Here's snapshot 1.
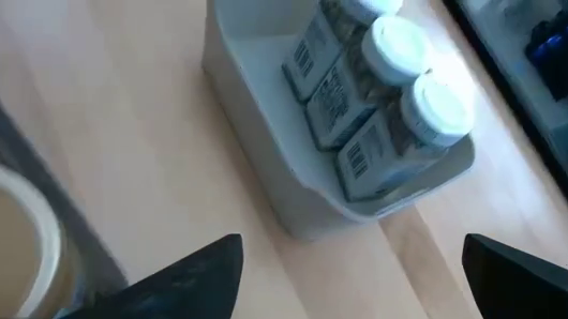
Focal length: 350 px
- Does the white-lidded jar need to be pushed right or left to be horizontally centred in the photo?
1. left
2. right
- 1
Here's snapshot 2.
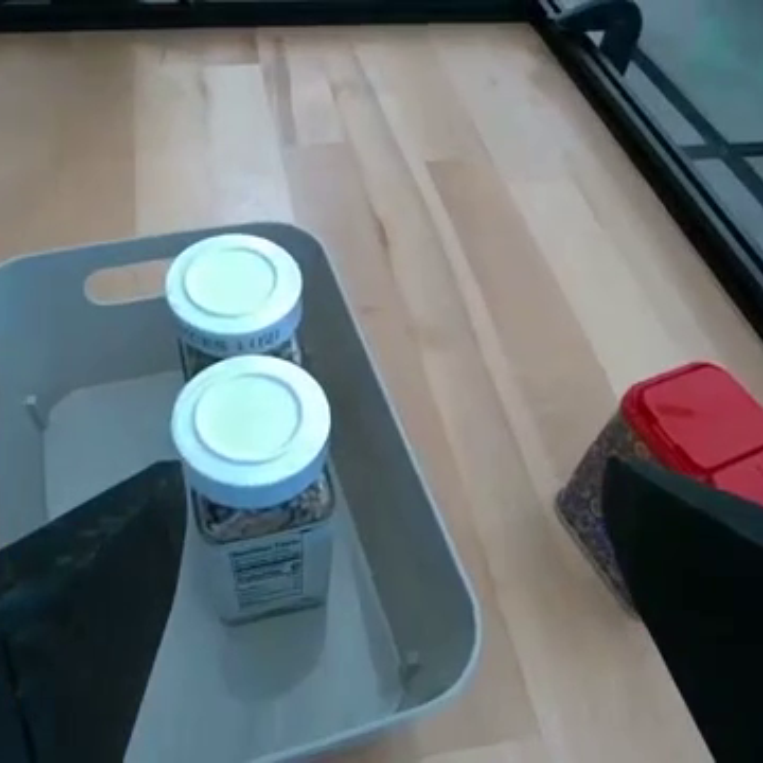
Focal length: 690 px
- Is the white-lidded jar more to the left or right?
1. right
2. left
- 2
